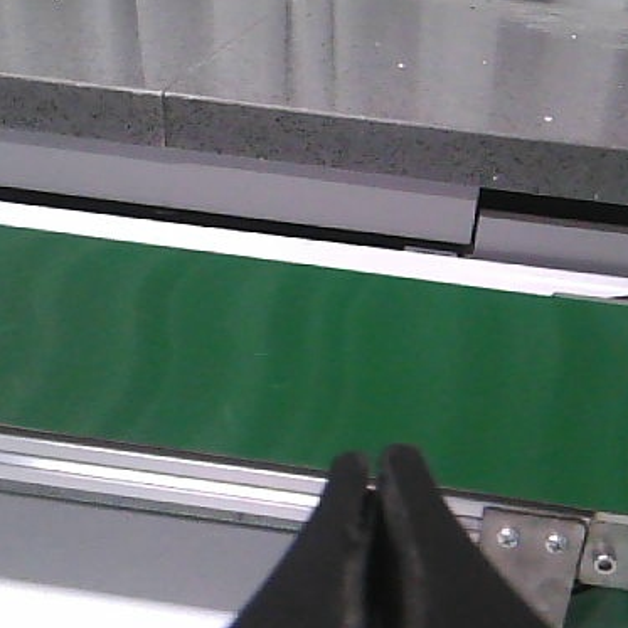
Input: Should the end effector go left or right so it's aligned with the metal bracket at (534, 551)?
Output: right
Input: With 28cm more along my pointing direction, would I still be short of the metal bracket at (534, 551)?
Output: No
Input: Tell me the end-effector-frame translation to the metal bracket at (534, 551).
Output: Right by 5.1cm / down by 10.8cm / forward by 13.1cm
